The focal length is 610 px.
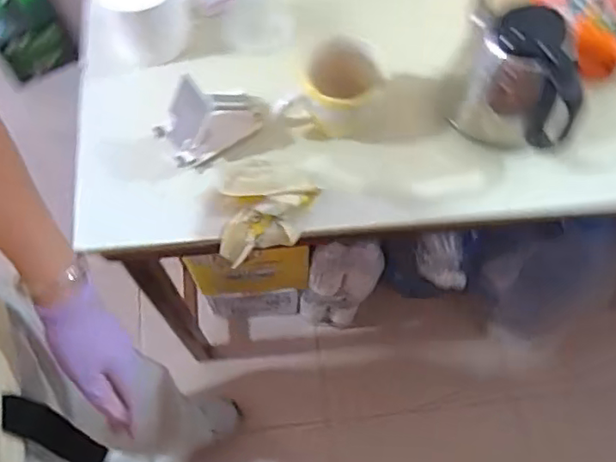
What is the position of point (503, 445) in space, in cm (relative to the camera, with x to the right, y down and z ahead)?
(40.0, 43.9, 126.5)

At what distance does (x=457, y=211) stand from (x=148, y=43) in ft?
1.535

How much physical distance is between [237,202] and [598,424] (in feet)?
3.203

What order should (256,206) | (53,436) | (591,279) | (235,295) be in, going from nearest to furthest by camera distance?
(53,436) → (256,206) → (591,279) → (235,295)

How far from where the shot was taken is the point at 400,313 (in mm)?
1399

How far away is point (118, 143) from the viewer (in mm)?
759

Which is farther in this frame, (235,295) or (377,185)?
(235,295)

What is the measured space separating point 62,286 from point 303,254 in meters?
0.554

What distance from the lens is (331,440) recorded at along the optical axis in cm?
129.7

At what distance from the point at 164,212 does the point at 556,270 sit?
2.327ft

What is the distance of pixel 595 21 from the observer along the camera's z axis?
2.480 ft

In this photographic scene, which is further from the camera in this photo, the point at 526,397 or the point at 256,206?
the point at 526,397

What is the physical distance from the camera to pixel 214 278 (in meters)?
1.179

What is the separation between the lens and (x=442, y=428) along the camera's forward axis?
1.293m

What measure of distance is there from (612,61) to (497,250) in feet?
1.337

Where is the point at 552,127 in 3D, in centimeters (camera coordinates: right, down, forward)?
(26.8, -11.3, 68.0)

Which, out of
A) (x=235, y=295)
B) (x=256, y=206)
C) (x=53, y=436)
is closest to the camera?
(x=53, y=436)

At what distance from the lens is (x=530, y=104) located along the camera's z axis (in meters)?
0.697

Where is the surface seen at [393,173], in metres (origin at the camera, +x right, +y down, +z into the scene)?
(0.102, -0.069, 0.728)

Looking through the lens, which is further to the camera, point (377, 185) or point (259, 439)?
point (259, 439)

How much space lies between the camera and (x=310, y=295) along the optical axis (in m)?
1.233

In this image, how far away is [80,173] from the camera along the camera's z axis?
2.538ft

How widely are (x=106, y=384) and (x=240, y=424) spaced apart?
83.5cm
